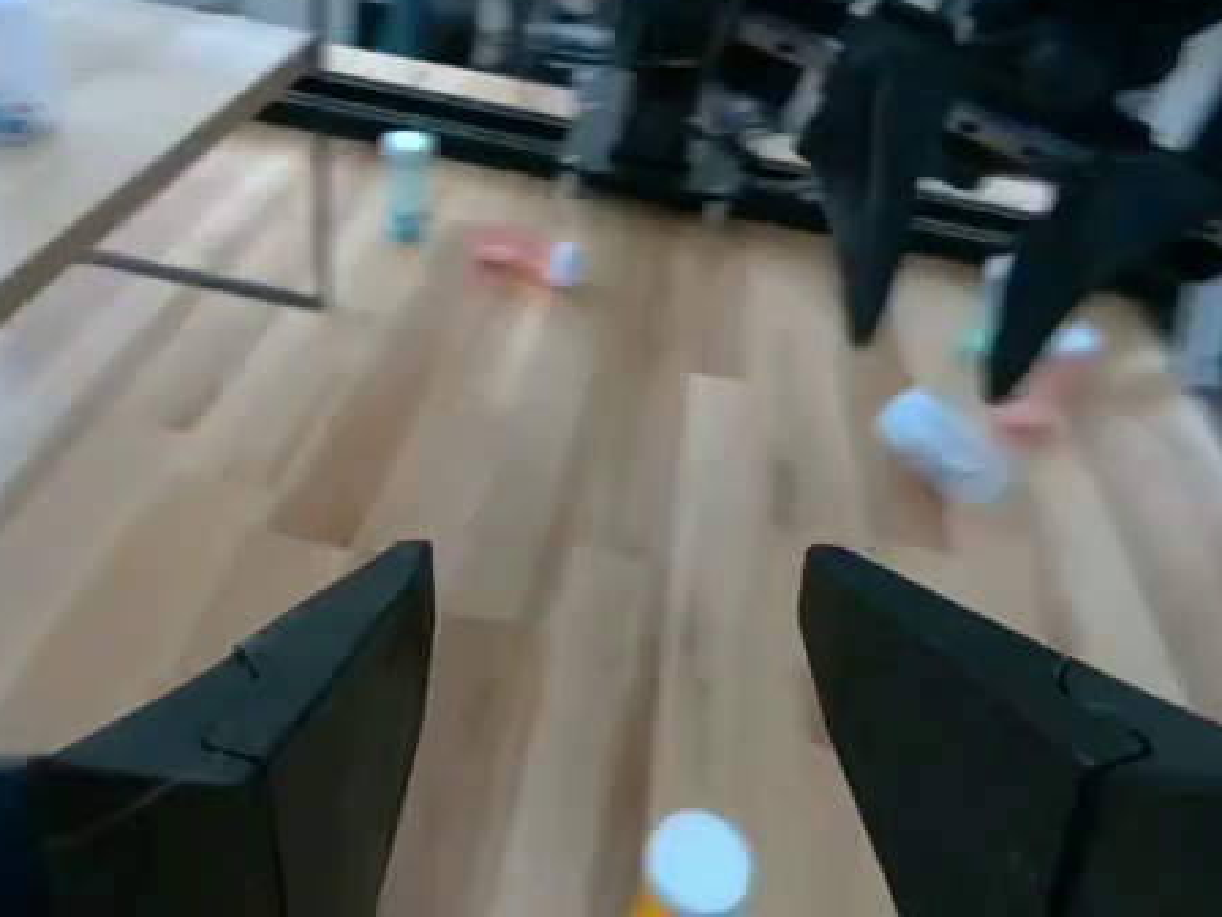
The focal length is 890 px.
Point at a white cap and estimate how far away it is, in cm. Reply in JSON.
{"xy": [698, 850], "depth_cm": 22.4}
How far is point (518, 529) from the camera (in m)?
0.382
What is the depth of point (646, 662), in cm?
34.0
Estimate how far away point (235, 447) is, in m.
0.395
